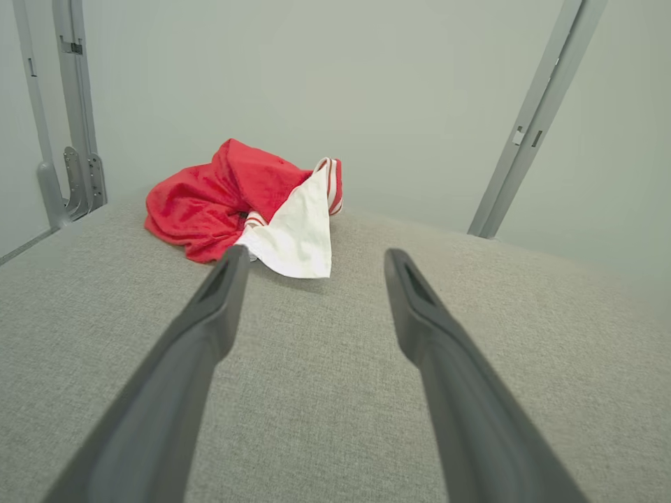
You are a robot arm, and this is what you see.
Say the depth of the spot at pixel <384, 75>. 0.609 meters
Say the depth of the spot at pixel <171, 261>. 0.290 meters
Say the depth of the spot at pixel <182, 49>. 0.566 meters
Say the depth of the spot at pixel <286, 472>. 0.181 meters
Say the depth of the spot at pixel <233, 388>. 0.209 meters
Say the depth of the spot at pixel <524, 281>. 0.389 meters
